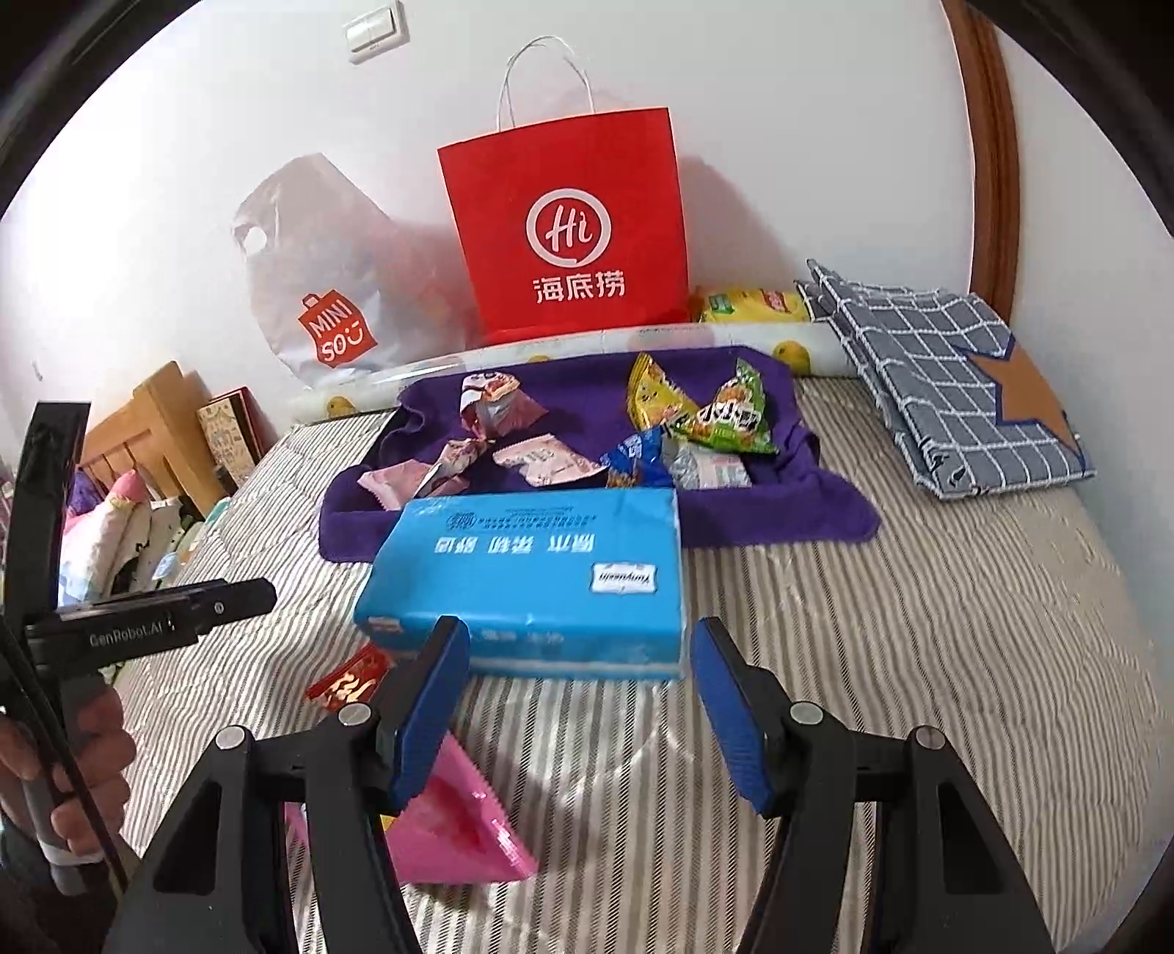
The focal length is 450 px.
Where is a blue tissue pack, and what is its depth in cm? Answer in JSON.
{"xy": [564, 584], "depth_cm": 19.0}
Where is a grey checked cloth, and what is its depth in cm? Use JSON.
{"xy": [910, 343], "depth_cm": 34.5}
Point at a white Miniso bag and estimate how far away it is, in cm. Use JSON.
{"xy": [344, 299], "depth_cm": 40.7}
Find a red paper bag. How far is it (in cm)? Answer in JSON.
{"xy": [569, 216], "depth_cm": 37.3}
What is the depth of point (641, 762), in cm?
17.9
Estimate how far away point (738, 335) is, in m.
0.392
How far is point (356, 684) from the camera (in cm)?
19.8
